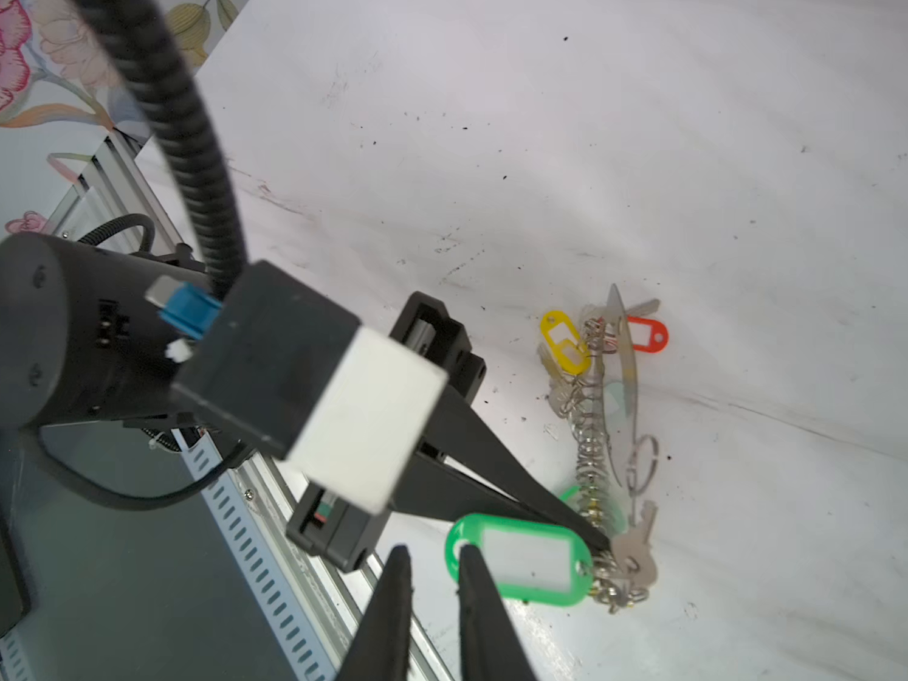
Query: Scanning this photo from top to bottom, which of the yellow tag located at [569, 350] or the key located at [630, 545] do you reach last?
Result: the key
Query: If the robot shifts sideways to the camera's left, does it go away from or toward the key located at [630, 545]?
Result: away from
Query: In a depth map coloured red for near and blue for far, would the yellow tag located at [569, 350] be redder than the key located at [630, 545]?
Result: no
